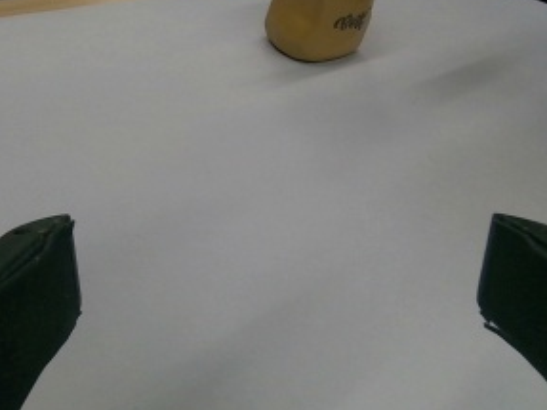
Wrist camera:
the cup at (319, 14) observed depth (centimeters)	31
greater camera distance (point (130, 258), point (387, 153))	point (387, 153)
further back: point (239, 386) or point (509, 48)	point (509, 48)
point (450, 267) vs point (199, 348) closest	point (199, 348)
distance from camera to point (269, 370) (centimeters)	15
d(the cup at (319, 14), point (387, 153)) (centimeters)	12
